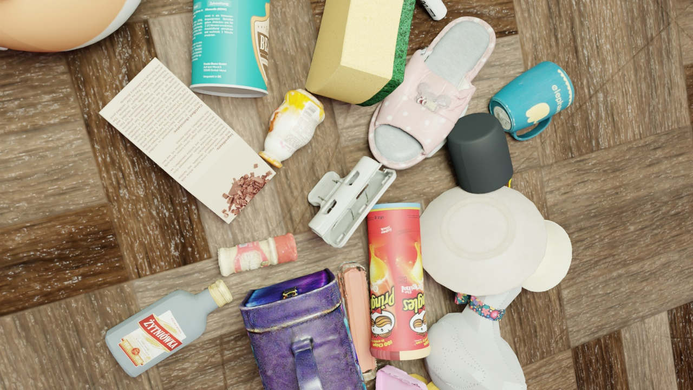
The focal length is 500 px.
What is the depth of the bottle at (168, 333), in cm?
67.4
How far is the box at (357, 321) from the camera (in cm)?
75.1
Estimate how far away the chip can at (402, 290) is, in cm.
72.0
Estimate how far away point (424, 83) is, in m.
0.70
